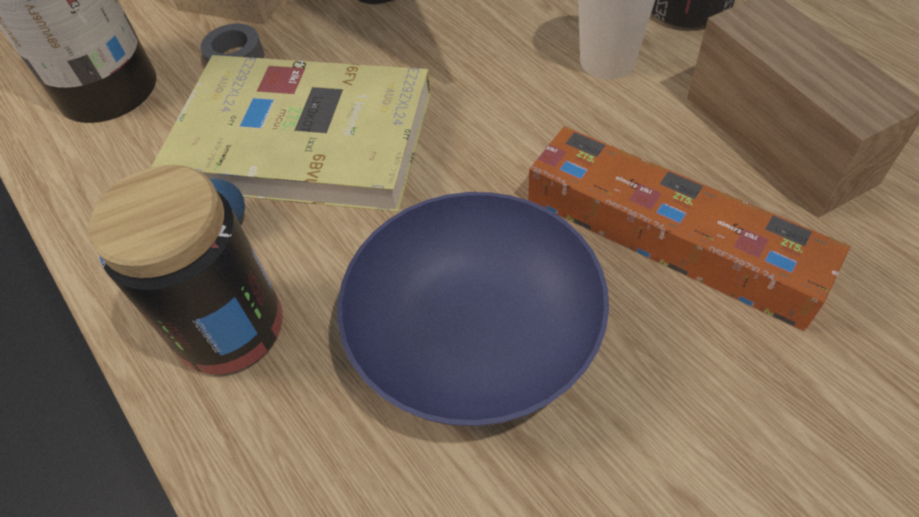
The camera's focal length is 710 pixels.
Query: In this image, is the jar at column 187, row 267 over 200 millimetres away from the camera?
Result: yes
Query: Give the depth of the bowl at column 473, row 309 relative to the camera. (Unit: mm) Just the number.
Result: 473
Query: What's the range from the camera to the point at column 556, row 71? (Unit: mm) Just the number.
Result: 606
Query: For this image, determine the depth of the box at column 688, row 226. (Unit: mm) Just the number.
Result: 460
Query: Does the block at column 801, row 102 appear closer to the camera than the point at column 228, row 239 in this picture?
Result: no
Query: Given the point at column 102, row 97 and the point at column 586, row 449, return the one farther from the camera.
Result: point at column 102, row 97
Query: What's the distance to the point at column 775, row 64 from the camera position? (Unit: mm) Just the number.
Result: 482
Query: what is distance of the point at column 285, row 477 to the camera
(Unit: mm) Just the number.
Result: 420
